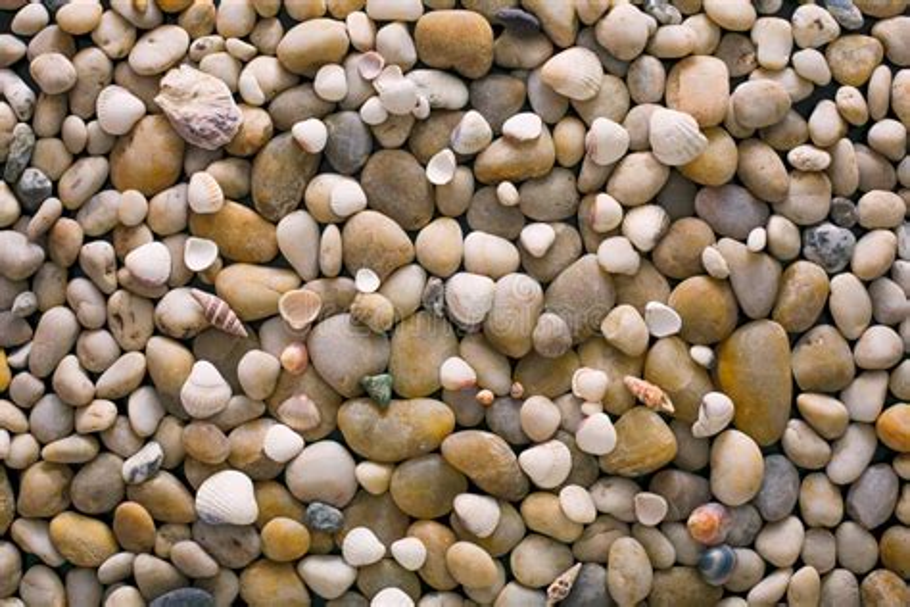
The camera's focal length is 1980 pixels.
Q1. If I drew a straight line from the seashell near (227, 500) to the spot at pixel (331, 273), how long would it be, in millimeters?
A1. That's roughly 109 millimeters.

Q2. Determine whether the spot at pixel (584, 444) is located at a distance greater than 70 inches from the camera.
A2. Nope

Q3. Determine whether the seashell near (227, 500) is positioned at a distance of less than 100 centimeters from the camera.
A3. Yep

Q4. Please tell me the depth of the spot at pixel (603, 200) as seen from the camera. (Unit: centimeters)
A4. Roughly 86.4 centimeters.

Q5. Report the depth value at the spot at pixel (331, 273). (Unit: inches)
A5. Roughly 34.3 inches.

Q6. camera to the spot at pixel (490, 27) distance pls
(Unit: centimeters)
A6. Depth: 87.5 centimeters.

